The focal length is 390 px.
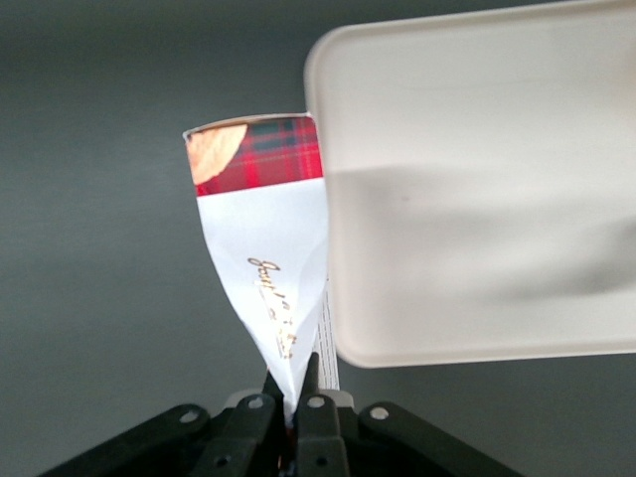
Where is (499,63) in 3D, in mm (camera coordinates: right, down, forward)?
(134, -136, 288)

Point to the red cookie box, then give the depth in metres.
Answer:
(263, 234), 0.125 metres

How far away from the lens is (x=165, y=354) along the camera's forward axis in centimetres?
34.1

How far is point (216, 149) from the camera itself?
124mm

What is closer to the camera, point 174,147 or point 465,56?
point 465,56

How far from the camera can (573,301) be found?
31.3cm

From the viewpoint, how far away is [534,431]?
335mm

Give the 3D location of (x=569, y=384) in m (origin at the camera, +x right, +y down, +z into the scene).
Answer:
(0.212, 0.120, 0.326)

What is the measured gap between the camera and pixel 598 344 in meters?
0.32

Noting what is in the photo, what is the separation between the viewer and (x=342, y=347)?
32.8cm

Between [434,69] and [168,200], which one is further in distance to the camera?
[168,200]

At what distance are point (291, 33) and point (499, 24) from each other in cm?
15.5

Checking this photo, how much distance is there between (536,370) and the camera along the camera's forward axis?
32.6cm

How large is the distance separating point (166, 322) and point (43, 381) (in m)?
0.13

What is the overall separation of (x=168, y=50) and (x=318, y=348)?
0.882 ft

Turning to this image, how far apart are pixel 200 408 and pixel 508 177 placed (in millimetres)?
280

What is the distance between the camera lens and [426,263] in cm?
31.4

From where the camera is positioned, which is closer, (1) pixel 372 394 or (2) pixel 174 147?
(2) pixel 174 147
